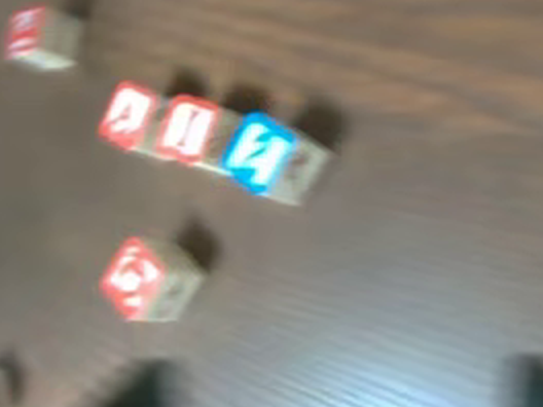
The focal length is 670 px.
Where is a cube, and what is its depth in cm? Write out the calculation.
Pixel: (151, 280)
Opposite edges: (125, 319), (174, 245)
Span in pixels = sqrt((174 - 125)**2 + (319 - 245)**2) = 89 px
True span ~ 4.2 cm
Depth = focal length * true span / span in pixels = 670 * 4.2 / 89 = 31.6 cm
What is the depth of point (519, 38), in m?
0.27
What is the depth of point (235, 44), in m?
0.35
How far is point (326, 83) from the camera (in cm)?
31.9
